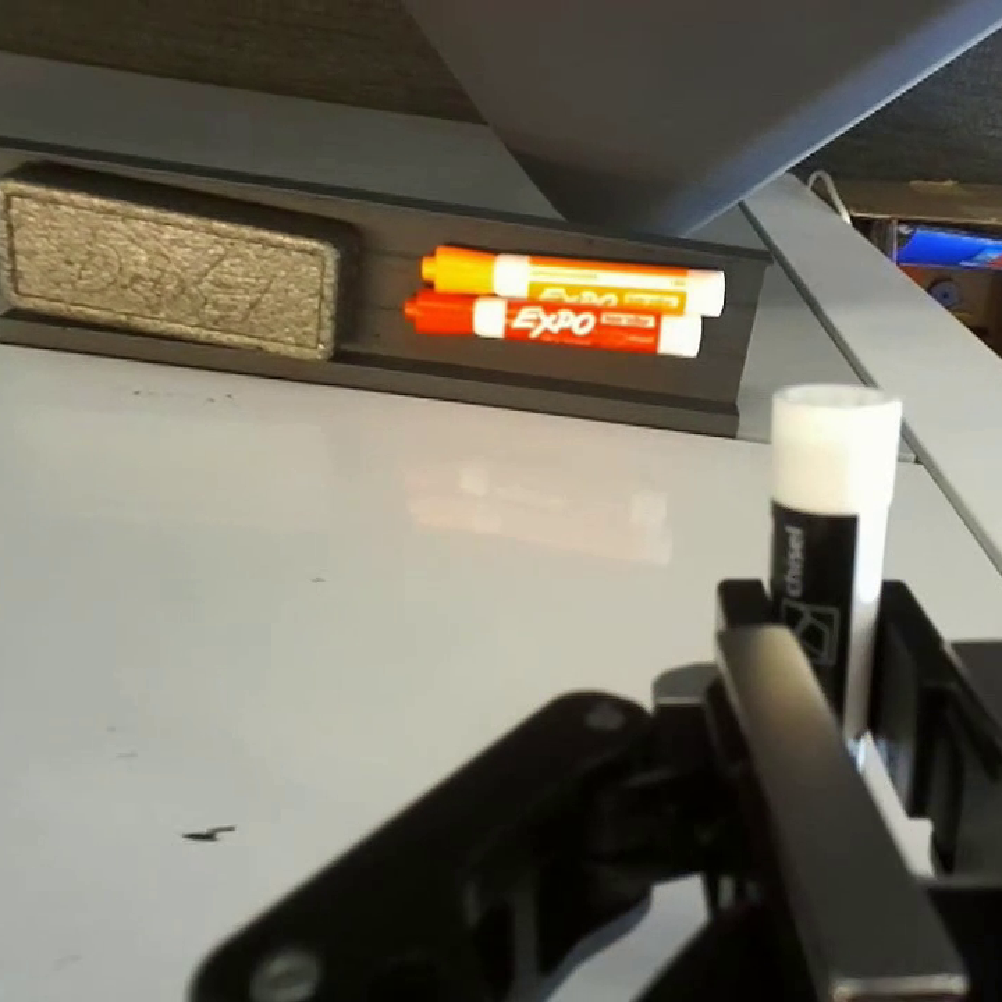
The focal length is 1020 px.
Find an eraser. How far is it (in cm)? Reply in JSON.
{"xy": [167, 265], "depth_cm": 39.2}
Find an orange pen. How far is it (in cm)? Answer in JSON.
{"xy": [586, 284], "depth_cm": 41.3}
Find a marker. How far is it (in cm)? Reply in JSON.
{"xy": [830, 555], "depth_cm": 14.6}
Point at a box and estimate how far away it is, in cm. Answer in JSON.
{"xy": [995, 203], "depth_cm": 117.4}
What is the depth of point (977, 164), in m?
1.32
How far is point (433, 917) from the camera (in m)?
0.09
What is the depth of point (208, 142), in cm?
89.4
